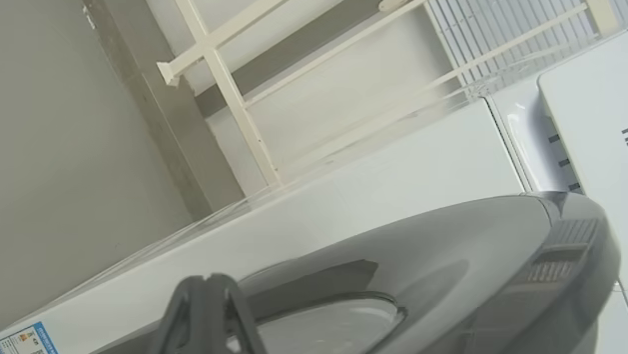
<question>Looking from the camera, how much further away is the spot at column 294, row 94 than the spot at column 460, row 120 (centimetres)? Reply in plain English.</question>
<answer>It's 78.8 centimetres farther away.</answer>
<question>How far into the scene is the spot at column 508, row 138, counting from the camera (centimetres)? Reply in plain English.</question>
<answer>Roughly 43.1 centimetres from the viewpoint.</answer>
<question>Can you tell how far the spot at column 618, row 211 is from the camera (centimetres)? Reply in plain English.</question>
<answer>Roughly 45.1 centimetres.</answer>
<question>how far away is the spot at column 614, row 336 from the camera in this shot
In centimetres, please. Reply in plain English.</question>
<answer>47.8 centimetres from the camera.</answer>
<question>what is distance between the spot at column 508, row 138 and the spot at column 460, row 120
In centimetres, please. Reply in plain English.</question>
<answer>4.1 centimetres</answer>
